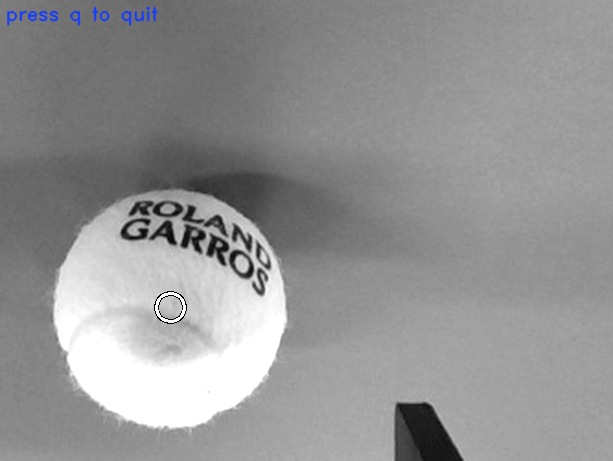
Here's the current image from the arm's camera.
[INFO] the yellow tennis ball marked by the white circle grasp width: 6.4 cm
